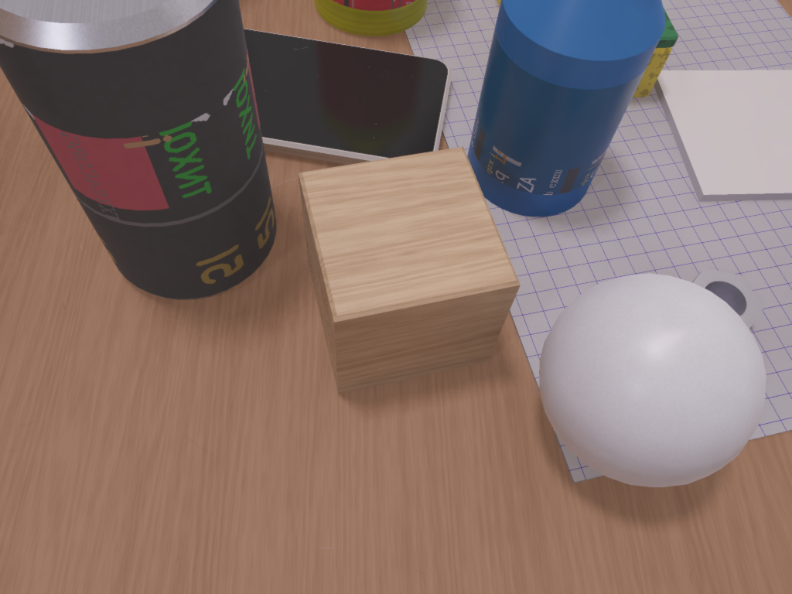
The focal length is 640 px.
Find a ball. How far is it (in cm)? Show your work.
Location: (652, 380)
Edges: (652, 274), (652, 486)
Apparent size = 486 - 274 = 212 px
Physical size ≈ 6.3 cm
Distance from the camera = focal length * physical size / apparent size = 640 * 6.3 / 212 = 19.0 cm
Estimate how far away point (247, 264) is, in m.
0.245
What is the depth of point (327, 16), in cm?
33.3
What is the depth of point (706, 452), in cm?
17.8
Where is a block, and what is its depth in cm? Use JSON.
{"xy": [404, 267], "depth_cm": 19.5}
